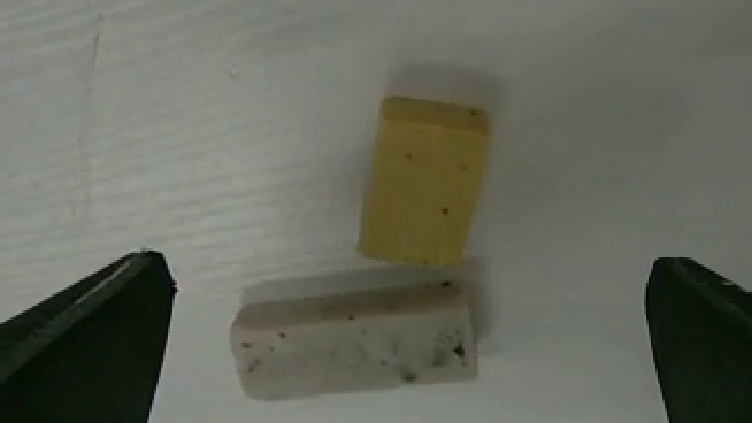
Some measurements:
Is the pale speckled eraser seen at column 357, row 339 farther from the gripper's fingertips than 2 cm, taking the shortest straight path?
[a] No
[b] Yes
b

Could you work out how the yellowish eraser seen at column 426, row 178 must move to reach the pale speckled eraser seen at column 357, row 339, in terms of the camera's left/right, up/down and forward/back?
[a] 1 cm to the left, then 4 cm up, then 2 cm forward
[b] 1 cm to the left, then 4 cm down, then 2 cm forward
b

